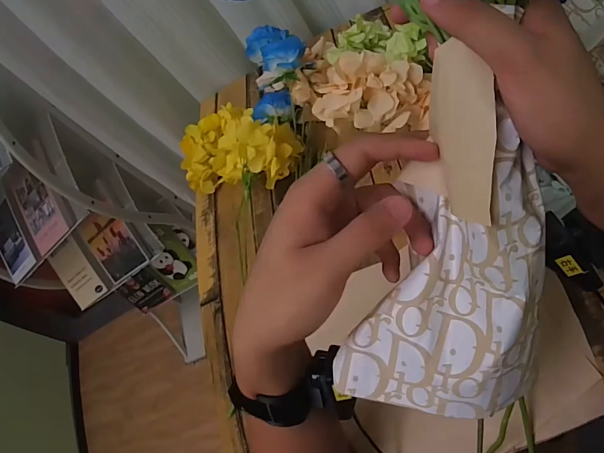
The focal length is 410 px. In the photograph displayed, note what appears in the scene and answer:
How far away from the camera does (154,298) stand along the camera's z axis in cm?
139.5

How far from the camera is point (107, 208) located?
3.322 feet

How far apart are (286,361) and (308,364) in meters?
0.038

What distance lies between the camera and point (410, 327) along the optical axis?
9.68 inches

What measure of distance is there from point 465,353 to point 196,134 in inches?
24.64

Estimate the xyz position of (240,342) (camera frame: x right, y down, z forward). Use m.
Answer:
(-0.043, 0.074, 0.262)

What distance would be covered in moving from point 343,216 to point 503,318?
121 mm

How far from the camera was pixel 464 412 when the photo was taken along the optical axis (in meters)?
0.245

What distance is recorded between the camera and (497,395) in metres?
0.235

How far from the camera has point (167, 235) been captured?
126.4 centimetres

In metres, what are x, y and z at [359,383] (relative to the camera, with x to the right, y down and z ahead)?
(0.036, 0.109, 0.271)

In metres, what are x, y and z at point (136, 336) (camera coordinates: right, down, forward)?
(-0.786, 0.469, 1.725)

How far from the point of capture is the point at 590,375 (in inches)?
12.66

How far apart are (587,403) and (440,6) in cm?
39.3

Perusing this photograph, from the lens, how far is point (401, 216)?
227mm

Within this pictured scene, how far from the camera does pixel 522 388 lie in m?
0.248
